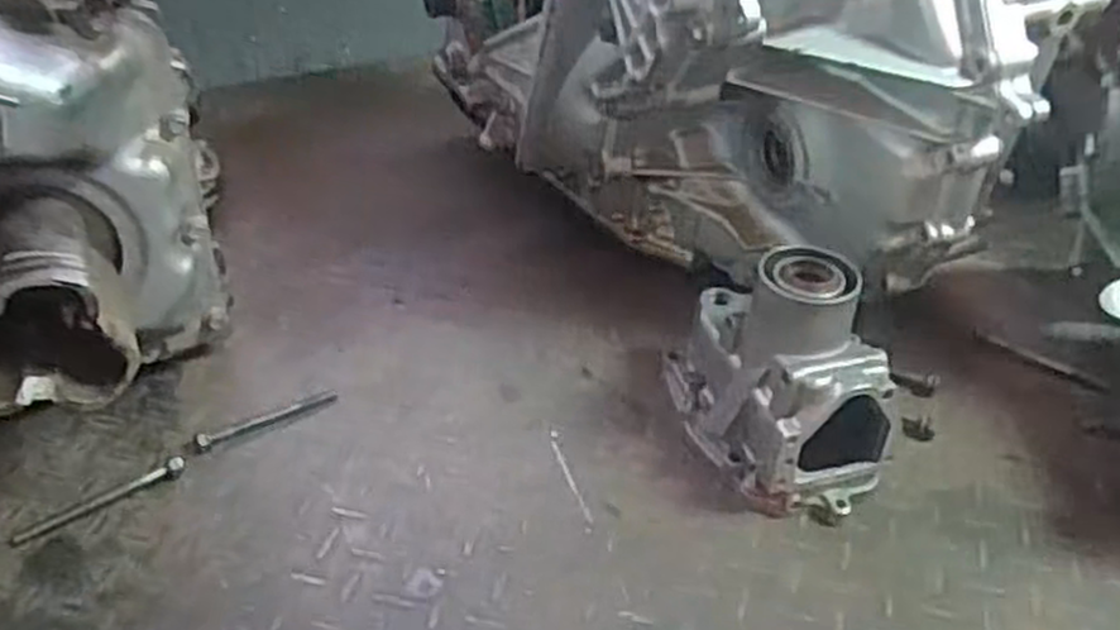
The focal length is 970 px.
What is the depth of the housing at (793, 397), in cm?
65.9
